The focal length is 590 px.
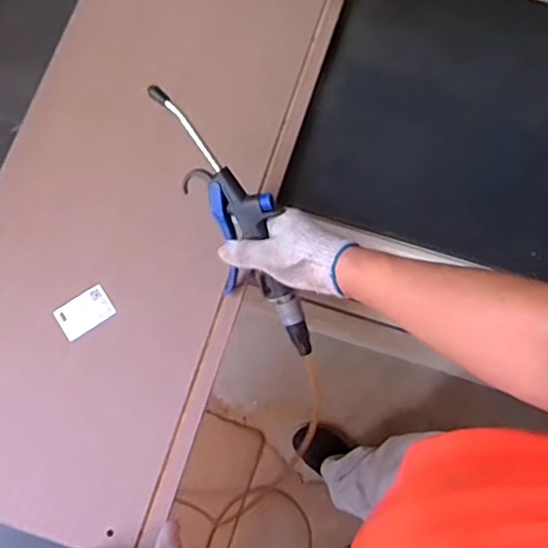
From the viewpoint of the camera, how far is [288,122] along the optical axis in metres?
0.76

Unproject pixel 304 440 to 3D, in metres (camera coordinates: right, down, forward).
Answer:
(0.077, 0.419, 1.466)

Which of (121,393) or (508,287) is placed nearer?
(508,287)

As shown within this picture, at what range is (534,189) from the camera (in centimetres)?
75.3

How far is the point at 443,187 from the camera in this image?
766 mm

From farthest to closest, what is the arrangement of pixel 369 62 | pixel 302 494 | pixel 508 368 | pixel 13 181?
pixel 302 494 → pixel 369 62 → pixel 13 181 → pixel 508 368

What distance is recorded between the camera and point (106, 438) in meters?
0.71

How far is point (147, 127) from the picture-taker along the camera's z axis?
2.537 ft

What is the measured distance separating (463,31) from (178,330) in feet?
1.81

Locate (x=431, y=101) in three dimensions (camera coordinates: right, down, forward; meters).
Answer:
(0.209, -0.228, 0.782)

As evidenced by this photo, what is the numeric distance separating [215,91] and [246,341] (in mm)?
888

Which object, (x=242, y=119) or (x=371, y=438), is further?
(x=371, y=438)

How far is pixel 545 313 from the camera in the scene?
0.45 m

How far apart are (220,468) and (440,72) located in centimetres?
106.8

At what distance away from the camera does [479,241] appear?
745 millimetres

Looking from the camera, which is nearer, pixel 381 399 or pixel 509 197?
pixel 509 197

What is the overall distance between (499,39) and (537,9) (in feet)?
0.30

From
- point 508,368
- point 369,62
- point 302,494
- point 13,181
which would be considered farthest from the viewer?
point 302,494

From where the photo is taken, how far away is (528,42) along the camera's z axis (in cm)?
79.4

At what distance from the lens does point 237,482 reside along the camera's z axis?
145.4cm

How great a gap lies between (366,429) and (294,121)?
0.98 meters

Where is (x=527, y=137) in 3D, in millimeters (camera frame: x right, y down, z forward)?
(330, -177, 768)

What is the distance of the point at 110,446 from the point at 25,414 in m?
0.11
